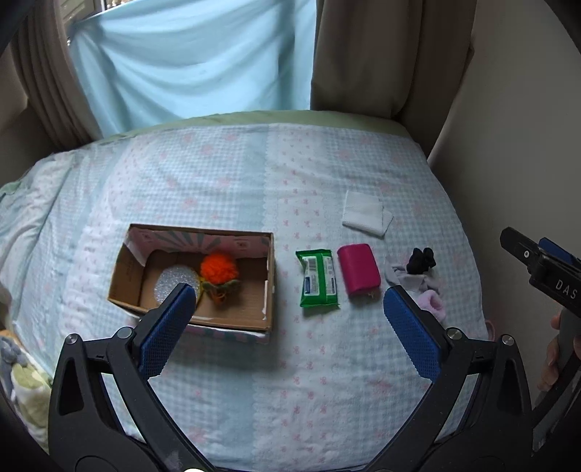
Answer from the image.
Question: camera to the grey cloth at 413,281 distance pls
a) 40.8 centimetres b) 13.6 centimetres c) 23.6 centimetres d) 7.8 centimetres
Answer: a

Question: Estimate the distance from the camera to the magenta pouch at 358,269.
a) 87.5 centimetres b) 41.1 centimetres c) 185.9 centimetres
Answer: b

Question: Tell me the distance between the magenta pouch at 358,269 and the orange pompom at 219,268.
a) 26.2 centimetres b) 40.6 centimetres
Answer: a

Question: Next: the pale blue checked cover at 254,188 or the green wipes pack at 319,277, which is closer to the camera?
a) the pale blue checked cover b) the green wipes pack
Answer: b

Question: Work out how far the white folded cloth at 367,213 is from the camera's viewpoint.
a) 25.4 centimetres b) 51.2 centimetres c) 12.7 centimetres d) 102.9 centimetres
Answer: b

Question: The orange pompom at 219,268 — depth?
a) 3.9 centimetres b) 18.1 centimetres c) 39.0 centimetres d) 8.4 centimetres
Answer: c

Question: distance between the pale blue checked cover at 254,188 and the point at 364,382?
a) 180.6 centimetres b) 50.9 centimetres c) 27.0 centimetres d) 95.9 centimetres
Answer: b

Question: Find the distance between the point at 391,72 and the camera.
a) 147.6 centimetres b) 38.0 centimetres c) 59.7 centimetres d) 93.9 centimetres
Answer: c

